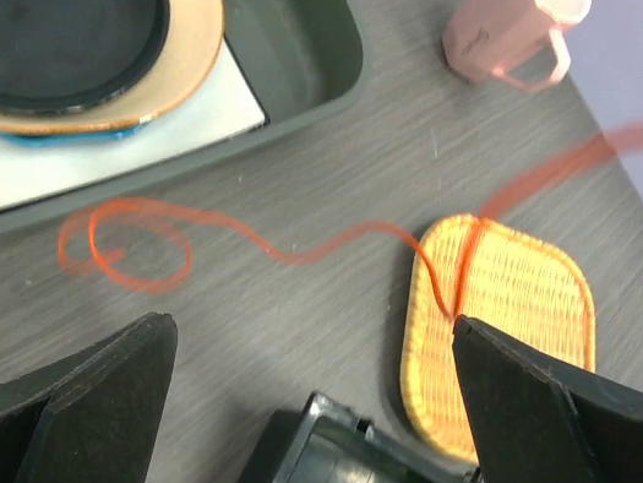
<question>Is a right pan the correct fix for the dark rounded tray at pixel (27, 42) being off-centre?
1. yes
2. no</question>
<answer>2.</answer>
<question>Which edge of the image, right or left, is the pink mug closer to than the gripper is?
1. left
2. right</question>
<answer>2.</answer>
